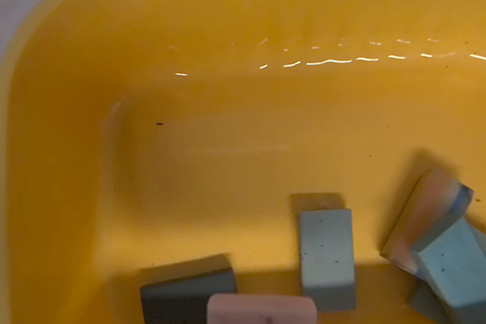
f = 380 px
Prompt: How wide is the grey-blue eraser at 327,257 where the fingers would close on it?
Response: About 2.4 cm

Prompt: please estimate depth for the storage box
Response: About 15.4 cm

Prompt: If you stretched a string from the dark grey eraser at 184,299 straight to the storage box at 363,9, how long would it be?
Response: About 14.2 cm

